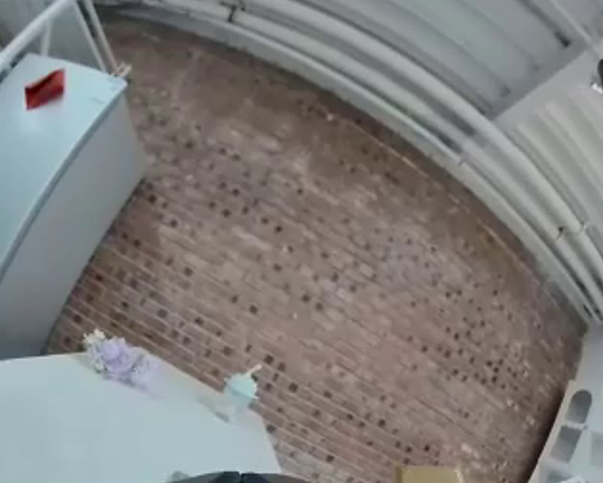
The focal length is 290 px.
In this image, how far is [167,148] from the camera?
57.98 inches

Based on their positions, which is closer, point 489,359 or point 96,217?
point 96,217

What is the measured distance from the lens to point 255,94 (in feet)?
5.646

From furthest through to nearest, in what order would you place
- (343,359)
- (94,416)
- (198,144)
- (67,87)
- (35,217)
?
(198,144) > (343,359) > (67,87) > (35,217) > (94,416)

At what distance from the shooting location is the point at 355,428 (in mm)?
1318

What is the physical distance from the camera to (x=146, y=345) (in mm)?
1149

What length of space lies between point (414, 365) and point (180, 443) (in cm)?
142.2

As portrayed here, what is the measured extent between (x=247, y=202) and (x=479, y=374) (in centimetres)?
173.5

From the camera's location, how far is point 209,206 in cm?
143.8

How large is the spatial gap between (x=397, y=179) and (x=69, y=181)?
5.456ft

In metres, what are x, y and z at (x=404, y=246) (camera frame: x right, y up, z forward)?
(0.586, -0.012, 1.691)

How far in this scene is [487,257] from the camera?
187.9 cm

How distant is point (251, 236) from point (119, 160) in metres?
0.697

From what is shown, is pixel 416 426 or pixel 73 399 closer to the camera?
pixel 73 399

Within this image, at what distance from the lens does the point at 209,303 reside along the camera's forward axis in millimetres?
1295

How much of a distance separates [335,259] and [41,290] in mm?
1367

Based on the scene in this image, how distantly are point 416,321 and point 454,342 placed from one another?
12.43 inches

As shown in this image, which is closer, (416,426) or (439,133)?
(416,426)

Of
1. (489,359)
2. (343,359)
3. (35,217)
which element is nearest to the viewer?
(35,217)

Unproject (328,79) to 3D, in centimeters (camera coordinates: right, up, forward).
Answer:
(19.1, 101.5, 184.4)

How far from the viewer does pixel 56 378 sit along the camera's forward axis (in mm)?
365

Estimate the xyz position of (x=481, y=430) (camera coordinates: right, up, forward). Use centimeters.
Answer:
(125.2, -111.7, 154.7)

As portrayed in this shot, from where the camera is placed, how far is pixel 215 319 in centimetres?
128.1
